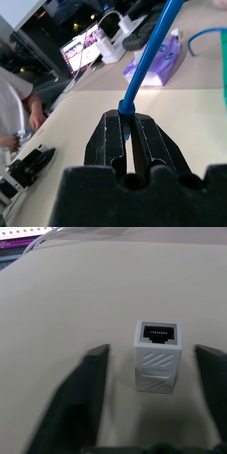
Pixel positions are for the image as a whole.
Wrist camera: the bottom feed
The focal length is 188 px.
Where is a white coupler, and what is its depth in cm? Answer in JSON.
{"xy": [157, 356], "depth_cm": 8.9}
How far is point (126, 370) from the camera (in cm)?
11.8
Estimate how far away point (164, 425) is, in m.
0.094
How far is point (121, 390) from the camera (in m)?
0.109
